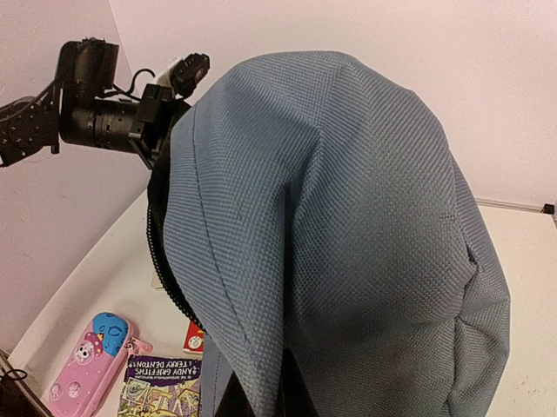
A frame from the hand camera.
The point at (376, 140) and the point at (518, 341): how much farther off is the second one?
24.0 centimetres
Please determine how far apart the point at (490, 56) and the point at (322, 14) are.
33.9 centimetres
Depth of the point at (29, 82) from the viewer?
47.4 centimetres
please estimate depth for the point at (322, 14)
49.6 centimetres
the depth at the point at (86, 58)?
24.5 centimetres
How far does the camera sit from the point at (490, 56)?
41.3 centimetres
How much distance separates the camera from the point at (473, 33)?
40.1 centimetres
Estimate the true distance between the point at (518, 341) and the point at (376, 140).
49.1 centimetres
